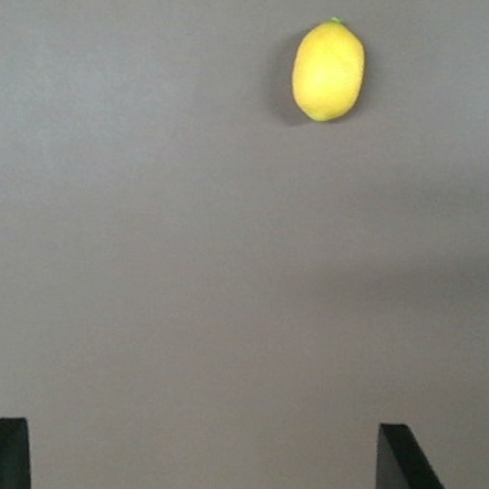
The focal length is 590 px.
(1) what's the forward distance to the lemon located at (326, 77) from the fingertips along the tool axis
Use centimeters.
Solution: 36.1 centimeters in the pointing direction.
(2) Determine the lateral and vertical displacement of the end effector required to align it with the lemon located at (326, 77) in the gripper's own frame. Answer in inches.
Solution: Go 3.2 inches to the right and 6.3 inches up.
